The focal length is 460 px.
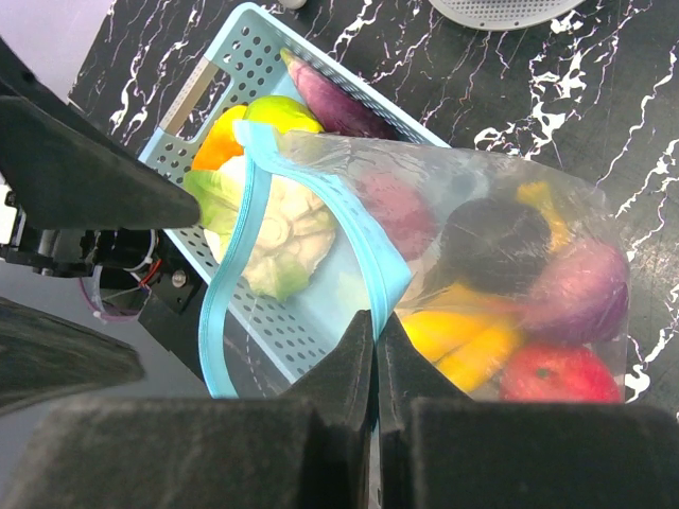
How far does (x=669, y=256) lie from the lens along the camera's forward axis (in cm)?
30.9

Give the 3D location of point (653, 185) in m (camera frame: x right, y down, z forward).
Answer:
(0.232, -0.052, 0.319)

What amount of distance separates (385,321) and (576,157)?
0.974 feet

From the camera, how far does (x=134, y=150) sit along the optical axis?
0.603 meters

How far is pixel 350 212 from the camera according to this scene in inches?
5.59

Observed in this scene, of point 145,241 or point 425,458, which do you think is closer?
point 425,458

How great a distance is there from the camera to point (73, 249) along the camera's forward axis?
45.2 centimetres

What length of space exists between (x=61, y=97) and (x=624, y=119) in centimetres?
73.6

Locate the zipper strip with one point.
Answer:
(366, 270)

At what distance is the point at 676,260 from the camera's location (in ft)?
1.005

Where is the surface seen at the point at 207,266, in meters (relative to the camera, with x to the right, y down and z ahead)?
(-0.113, 0.011, 0.411)

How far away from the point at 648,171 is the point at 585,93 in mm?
80

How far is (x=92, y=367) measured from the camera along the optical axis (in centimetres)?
14.1

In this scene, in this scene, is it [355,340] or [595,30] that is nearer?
[355,340]

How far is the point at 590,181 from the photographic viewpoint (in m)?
0.340

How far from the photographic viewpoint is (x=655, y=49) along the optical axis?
1.077ft

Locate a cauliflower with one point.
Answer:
(288, 238)

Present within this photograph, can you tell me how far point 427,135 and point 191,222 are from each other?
0.590 feet
